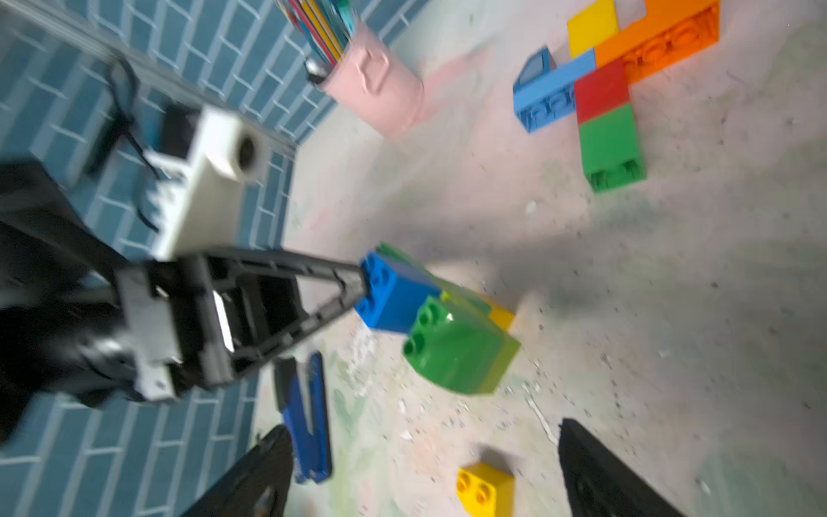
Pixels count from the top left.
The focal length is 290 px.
**Question:** Which of the yellow corner brick at (x=483, y=485) and the green brick at (x=613, y=162) is the closer one to the gripper's fingertips? Answer in JSON.
**Answer:** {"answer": "yellow corner brick"}

**Question:** How do I get the blue brick at (x=400, y=288) to the location of the yellow corner brick at (x=483, y=485)? Answer in camera directions: left/right, up/down, forward/back. Answer in millimetres. No need to be exact. Use signs: + is right and up and forward. Answer in JSON.
**Answer:** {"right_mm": 54, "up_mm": -130, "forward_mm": 50}

